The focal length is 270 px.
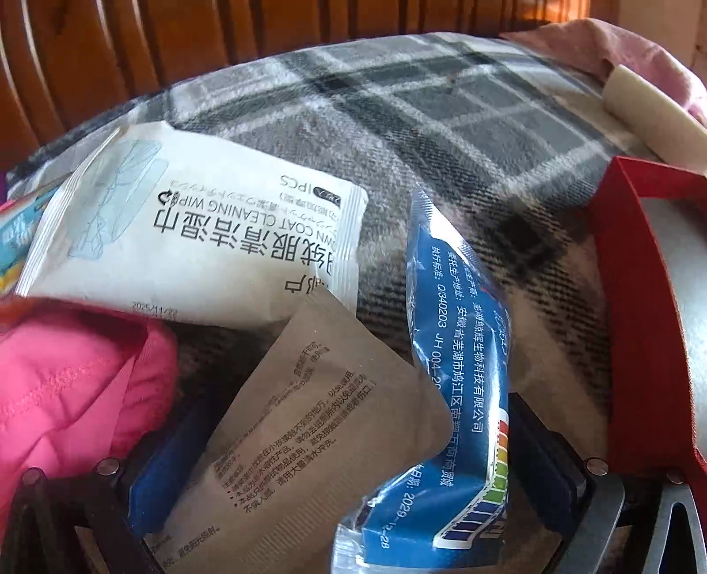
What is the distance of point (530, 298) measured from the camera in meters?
0.113

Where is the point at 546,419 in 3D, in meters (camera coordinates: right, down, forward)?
(0.072, 0.052, 0.083)

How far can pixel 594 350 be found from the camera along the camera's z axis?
0.315 ft

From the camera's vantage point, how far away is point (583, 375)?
90 mm

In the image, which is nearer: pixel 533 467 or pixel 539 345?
pixel 533 467

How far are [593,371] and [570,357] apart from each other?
0.015 meters

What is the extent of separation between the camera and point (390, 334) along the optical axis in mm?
105

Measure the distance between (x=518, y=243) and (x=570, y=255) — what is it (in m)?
0.036

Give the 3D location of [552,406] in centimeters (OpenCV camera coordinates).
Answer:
(7.6, 4.8, 8.5)

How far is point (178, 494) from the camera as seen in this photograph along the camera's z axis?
5.3cm

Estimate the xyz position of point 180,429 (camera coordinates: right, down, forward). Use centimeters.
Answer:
(-4.9, 4.0, 6.0)

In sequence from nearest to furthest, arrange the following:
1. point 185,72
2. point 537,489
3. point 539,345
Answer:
point 537,489, point 539,345, point 185,72

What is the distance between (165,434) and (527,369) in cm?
12.6

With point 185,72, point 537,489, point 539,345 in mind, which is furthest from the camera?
point 185,72

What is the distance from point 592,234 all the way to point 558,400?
117mm

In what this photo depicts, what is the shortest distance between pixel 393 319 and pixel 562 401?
0.080 m

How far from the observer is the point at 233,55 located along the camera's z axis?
232 millimetres

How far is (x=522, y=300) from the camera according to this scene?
0.113m

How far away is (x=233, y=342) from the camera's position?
4.02 inches

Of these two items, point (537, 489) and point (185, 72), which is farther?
point (185, 72)

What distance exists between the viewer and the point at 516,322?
0.351 feet

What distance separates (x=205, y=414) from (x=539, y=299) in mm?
142
